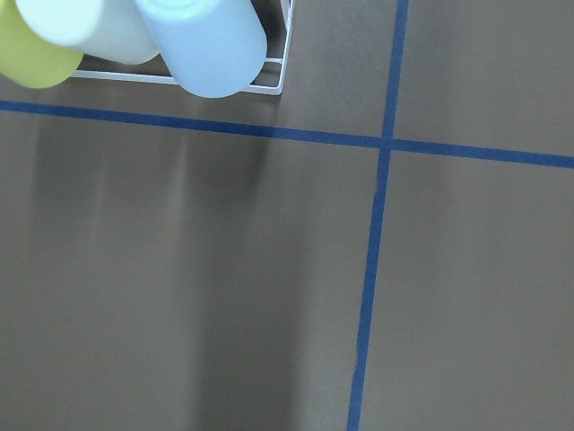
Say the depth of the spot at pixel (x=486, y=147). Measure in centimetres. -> 35.8 centimetres
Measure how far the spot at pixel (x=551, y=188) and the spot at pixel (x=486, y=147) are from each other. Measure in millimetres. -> 63 millimetres
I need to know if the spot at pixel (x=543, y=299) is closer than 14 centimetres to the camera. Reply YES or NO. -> NO
